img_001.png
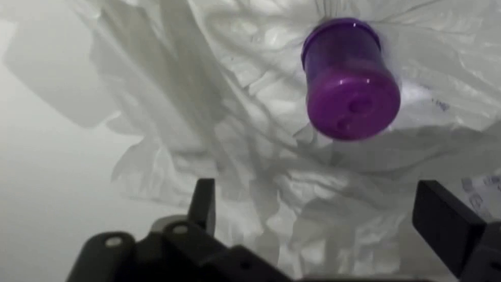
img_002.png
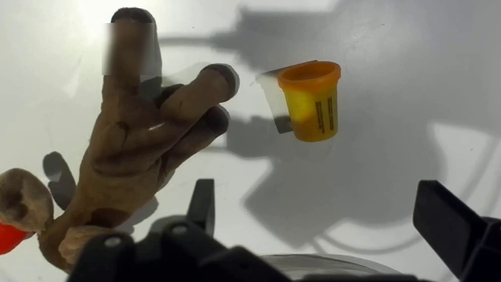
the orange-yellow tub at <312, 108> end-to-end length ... 6.9 cm.
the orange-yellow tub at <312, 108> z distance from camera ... 29.6 cm.
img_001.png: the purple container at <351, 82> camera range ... 17.8 cm.
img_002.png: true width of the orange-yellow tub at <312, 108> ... 4.0 cm.
